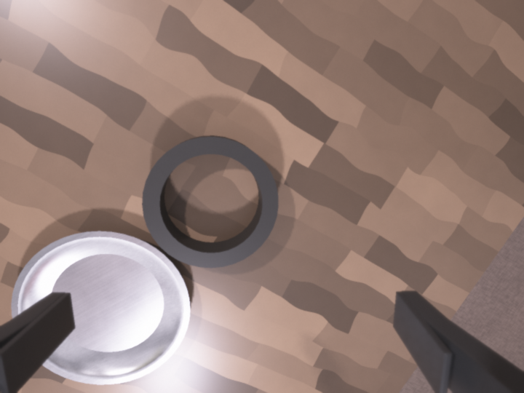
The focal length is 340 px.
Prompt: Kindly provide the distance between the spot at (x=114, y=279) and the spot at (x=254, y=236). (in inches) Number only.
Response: 4.8

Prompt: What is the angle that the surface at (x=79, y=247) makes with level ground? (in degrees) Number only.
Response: 26

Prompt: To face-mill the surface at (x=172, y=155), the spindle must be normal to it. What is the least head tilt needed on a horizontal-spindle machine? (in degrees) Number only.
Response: 90

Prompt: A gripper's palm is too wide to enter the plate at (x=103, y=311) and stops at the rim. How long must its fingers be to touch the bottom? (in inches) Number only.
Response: 0.4

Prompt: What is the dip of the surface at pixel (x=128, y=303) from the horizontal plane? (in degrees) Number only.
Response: 0

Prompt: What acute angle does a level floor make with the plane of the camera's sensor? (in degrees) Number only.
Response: 15

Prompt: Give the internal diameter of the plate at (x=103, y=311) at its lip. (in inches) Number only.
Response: 4.9

